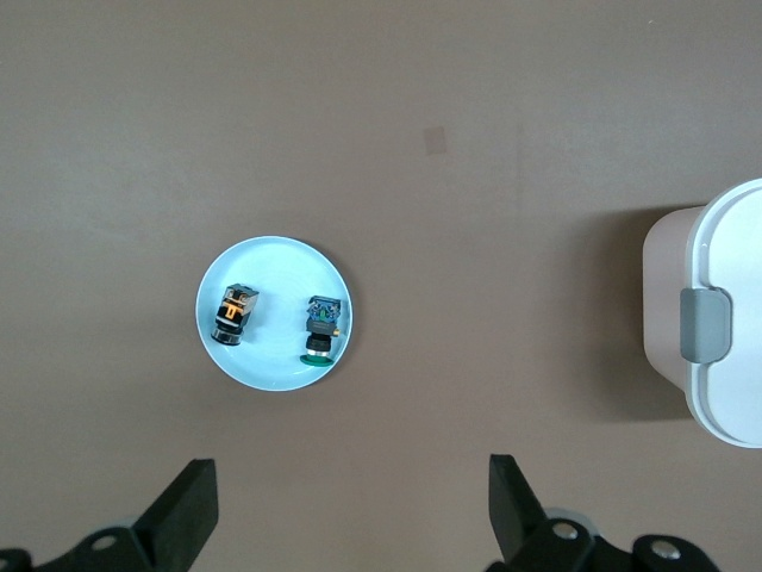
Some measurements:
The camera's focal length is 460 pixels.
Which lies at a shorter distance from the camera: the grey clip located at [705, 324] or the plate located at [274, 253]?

grey clip

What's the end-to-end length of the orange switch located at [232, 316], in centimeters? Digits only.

7.0

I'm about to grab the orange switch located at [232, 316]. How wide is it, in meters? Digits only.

0.033

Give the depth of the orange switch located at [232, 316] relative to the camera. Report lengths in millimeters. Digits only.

521

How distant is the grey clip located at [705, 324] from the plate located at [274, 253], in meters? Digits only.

0.436

